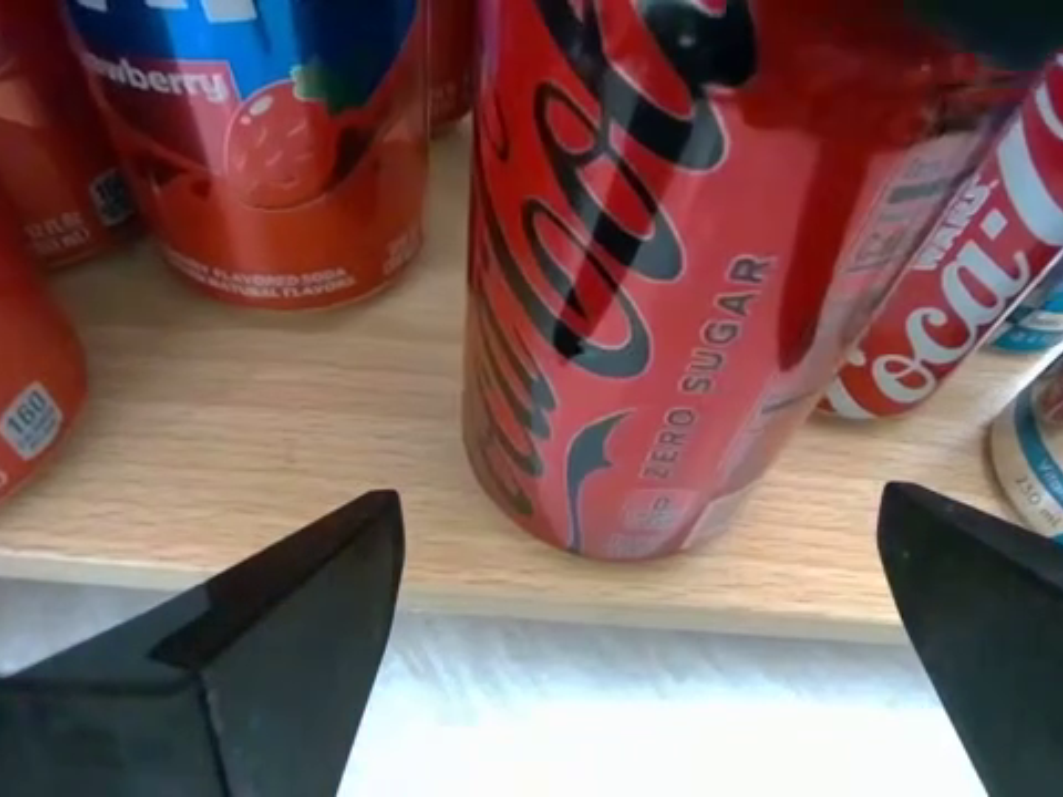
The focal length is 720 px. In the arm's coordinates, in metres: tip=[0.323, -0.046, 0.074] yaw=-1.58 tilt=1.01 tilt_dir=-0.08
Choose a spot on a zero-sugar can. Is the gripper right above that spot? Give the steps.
Zero-sugar can: at (618, 311)
Spot straight below the gripper: (583, 686)
Offset right in the image ≈ -0.009 m (measured in the arm's xy plane; from this camera angle, the point appears right of the landing spot)
Offset up in the image ≈ 0.014 m
Image right, in the arm's axes = (cos(yaw), sin(yaw)) = (cos(-1.58), sin(-1.58)) = (-0.009, -1.000)
Image up, in the arm's axes = (-sin(yaw), cos(yaw)) = (1.000, -0.009)
Move = offset right × image right + offset up × image up = -0.009 × (-0.009, -1.000) + 0.014 × (1.000, -0.009) = (0.014, 0.009) m
Target = tip + move = (0.323, -0.046) + (0.014, 0.009) = (0.337, -0.037) m
Distance to move = √(0.014² + 0.009²) = 0.017 m
Lined up (within 0.02 m)? 0.017 < 0.02, so yes
